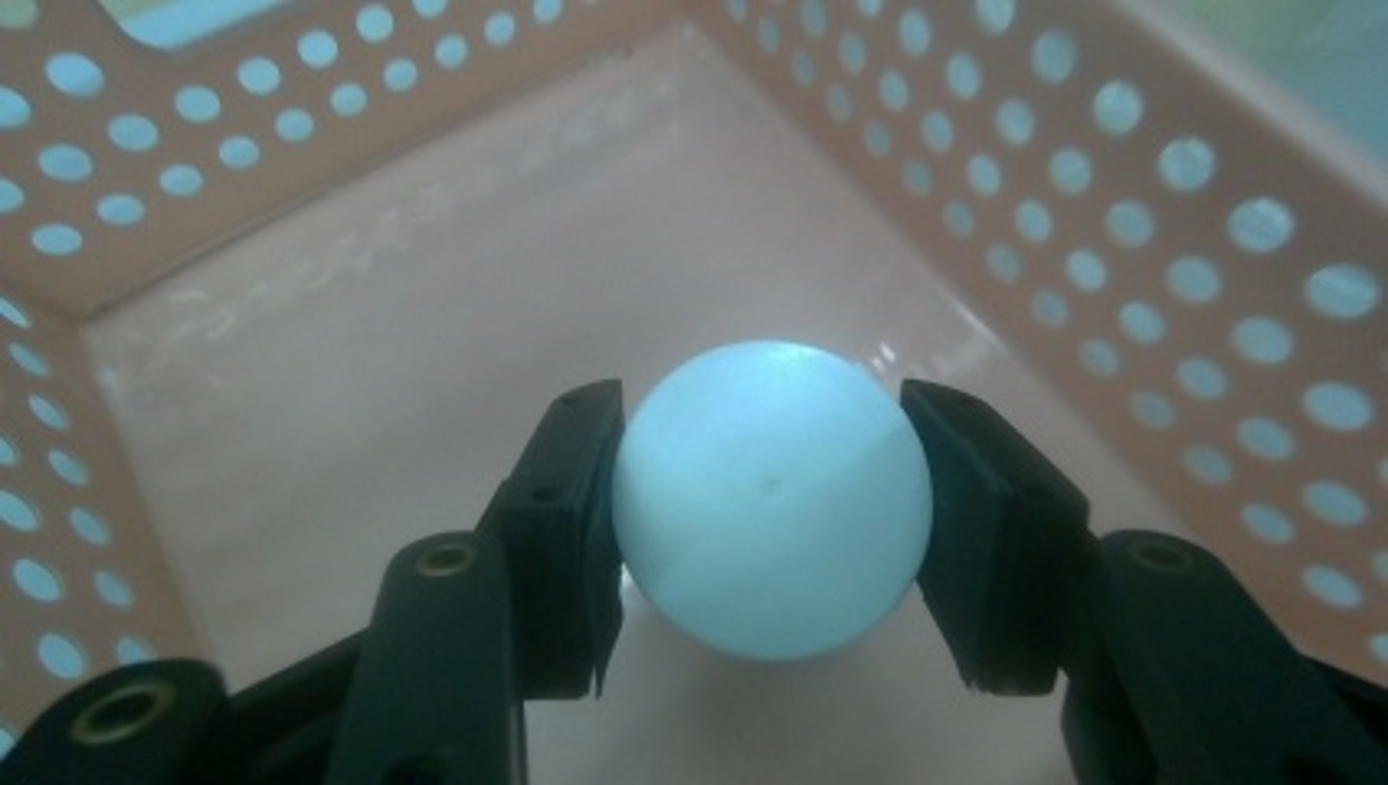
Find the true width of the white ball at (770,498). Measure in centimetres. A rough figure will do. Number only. 3
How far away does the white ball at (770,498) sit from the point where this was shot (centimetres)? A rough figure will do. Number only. 7
